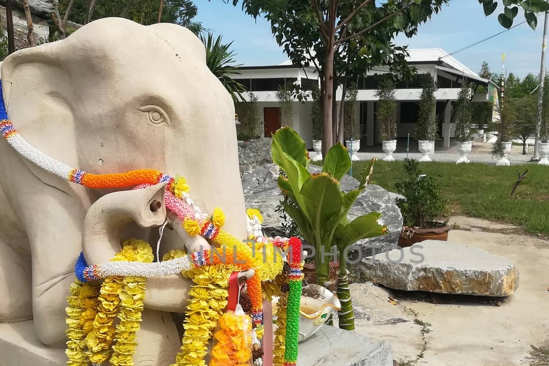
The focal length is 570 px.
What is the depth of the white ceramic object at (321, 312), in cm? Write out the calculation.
Endpoints: (306, 285), (306, 340)
Actual size ≈ 28.3 cm
Apparent size = 340 - 285 = 55 px
Depth = focal length * actual size / apparent size = 570 * 28.3 / 55 = 293.3 cm
